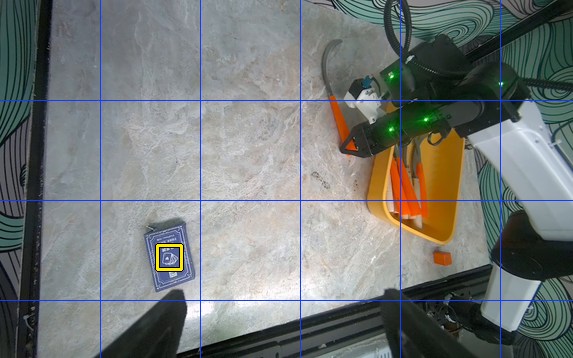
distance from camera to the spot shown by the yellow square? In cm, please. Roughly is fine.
33 centimetres
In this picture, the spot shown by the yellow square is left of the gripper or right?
left
